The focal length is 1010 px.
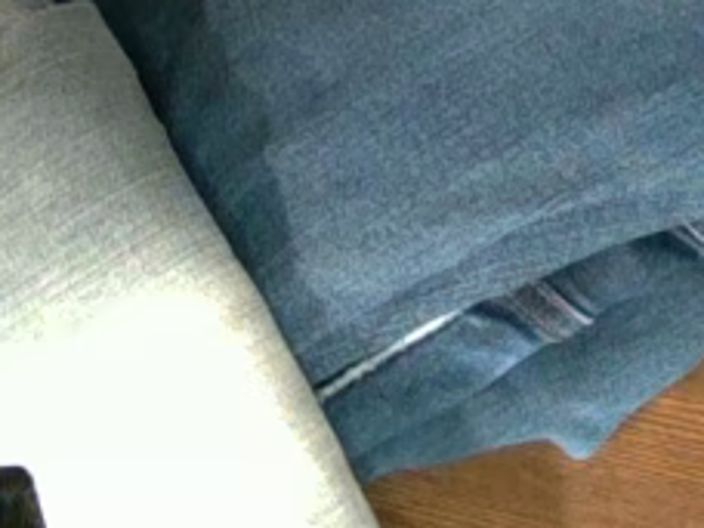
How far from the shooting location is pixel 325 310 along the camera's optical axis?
27.2 centimetres

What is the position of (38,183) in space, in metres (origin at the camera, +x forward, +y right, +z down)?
(0.265, -0.075, -0.021)

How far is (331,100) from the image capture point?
0.28m

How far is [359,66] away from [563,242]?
0.07 metres

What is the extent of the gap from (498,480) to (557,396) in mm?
37

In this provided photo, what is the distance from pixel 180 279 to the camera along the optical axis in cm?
25.9

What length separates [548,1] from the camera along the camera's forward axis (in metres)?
0.27

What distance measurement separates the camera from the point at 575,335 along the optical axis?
279 mm

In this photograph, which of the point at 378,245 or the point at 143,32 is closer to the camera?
the point at 378,245

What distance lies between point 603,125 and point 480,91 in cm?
3.5

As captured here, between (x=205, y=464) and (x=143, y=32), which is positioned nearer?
(x=205, y=464)

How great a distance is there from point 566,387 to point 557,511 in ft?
0.13

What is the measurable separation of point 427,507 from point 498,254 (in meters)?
0.09

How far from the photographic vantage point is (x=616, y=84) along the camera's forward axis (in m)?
0.26

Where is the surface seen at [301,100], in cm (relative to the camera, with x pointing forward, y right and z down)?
(28.1, -1.3, -4.5)

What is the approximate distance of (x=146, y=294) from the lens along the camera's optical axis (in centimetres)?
26.0

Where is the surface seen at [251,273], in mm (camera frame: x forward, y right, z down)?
(279, -25, 2)

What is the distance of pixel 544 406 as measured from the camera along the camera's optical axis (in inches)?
11.14

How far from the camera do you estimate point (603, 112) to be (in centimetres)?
25.8
